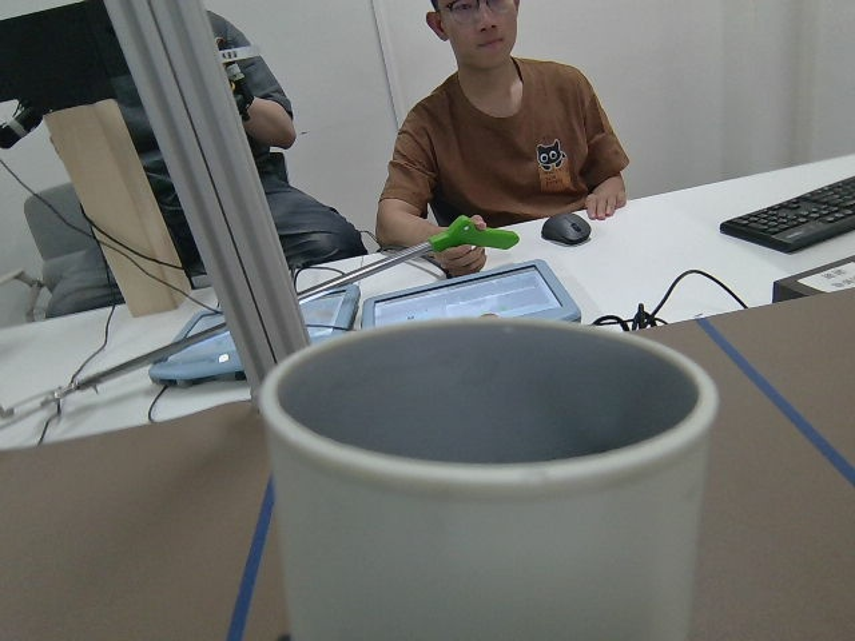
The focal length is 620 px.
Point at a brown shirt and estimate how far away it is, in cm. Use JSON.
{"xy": [521, 167], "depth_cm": 139.2}
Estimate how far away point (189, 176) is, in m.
0.488
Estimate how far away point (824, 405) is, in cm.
45.6
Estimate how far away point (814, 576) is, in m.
0.335
